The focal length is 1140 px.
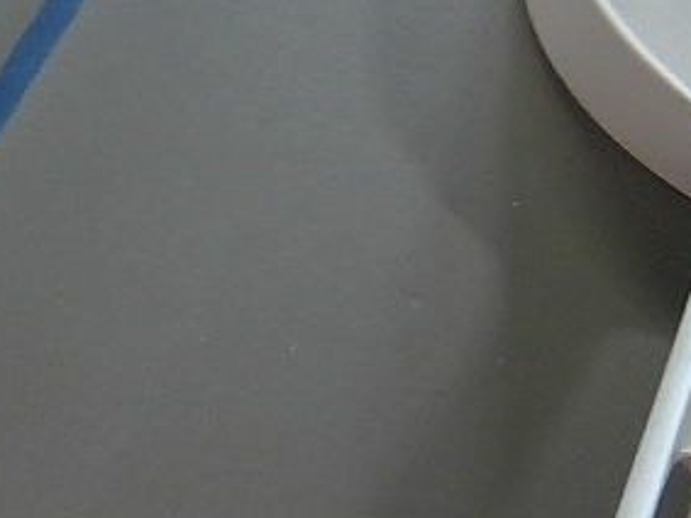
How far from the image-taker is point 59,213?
1.071 ft

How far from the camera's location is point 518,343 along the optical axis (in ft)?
1.129

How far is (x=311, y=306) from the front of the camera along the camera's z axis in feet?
1.098

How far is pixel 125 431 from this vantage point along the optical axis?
318mm

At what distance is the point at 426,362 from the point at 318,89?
89mm

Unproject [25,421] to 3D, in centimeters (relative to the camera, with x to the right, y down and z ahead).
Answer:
(-8.9, 4.5, 31.4)

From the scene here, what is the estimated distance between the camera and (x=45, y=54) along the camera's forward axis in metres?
0.334

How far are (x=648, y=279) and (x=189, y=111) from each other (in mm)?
151

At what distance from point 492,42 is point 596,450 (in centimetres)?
13.0

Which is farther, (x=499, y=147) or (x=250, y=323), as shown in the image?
(x=499, y=147)

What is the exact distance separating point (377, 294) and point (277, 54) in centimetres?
8.0

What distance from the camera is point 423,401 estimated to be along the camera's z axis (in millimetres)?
335

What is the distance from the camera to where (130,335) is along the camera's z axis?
32.4cm

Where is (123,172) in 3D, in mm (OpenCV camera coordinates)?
(-65, -25, 332)

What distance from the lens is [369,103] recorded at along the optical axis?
13.77 inches

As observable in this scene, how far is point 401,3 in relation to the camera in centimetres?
35.8

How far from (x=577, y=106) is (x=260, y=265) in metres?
0.114

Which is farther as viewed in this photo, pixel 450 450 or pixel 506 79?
pixel 506 79

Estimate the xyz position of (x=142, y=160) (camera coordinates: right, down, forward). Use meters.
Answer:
(-0.060, -0.029, 0.334)

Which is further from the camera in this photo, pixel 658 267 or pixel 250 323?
pixel 658 267

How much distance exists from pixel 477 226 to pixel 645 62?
0.243ft
